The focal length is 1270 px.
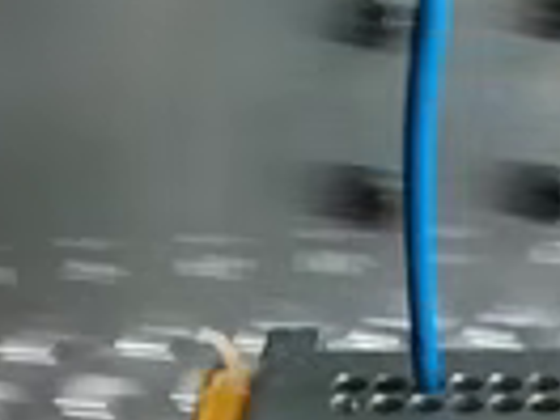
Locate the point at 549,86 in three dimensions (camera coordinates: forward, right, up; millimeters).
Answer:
(201, 43, 20)

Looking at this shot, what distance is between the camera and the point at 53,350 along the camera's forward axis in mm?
224

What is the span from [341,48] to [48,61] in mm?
46

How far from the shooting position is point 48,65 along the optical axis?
0.686ft

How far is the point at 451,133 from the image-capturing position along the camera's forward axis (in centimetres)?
20.5

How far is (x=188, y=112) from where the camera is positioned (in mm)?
209

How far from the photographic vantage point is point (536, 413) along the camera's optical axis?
0.369 ft

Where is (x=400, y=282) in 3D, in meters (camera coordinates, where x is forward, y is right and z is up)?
(0.214, 0.020, -0.012)

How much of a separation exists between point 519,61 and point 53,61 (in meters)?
0.074

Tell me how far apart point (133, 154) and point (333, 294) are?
0.040 metres

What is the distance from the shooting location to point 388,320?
21.6 centimetres

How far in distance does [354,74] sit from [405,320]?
43mm

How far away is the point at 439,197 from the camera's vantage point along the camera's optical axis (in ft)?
0.685

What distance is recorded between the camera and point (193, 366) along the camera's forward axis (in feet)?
0.729

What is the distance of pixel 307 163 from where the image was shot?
210mm

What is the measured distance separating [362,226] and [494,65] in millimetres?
34

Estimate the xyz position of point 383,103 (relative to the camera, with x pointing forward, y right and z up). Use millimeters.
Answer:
(205, 17, 17)

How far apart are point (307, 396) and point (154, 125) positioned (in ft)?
0.328
